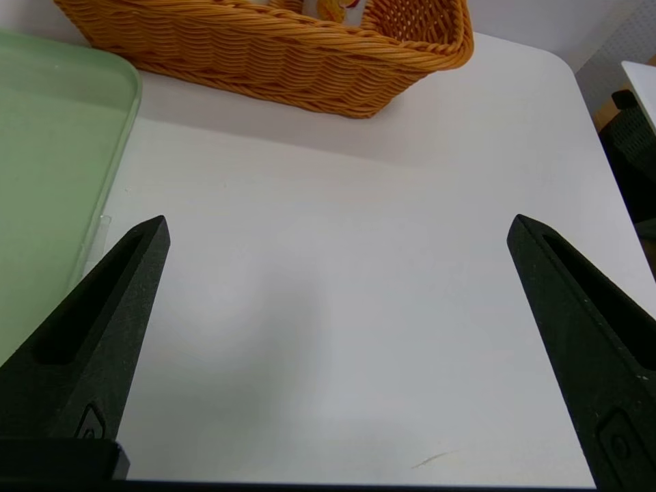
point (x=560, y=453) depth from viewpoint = 0.26 m.
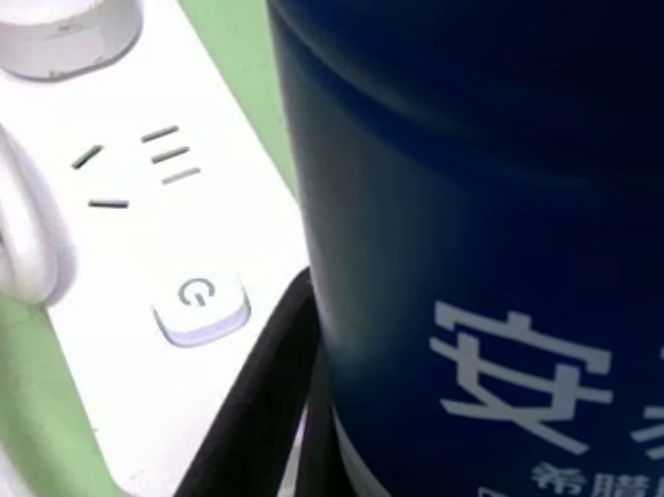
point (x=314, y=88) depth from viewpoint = 0.07 m.
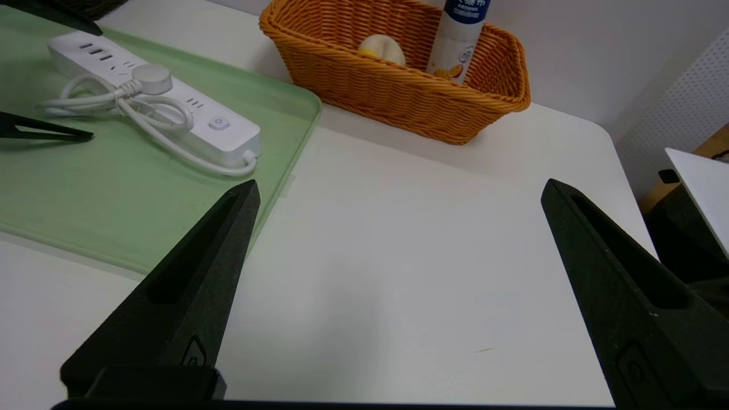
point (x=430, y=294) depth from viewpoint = 0.31 m.
